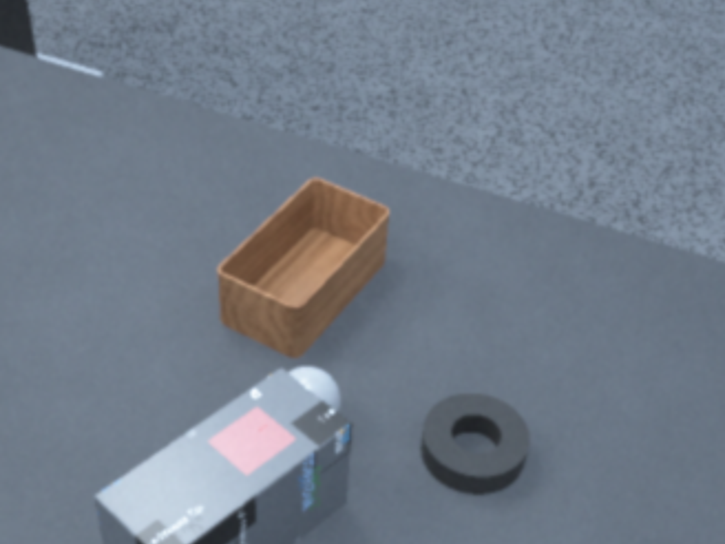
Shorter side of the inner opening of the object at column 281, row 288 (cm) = 6.4
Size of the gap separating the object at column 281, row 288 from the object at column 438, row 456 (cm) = 10.4
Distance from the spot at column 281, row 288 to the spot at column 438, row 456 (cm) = 19.5
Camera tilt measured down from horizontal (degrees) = 43
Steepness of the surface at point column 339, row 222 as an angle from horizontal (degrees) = 90
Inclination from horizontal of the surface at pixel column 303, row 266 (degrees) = 0
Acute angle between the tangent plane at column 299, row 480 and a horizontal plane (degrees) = 90
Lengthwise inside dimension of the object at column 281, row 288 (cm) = 12.1
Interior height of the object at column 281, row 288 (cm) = 4.7
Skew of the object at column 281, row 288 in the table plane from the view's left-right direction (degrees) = 59
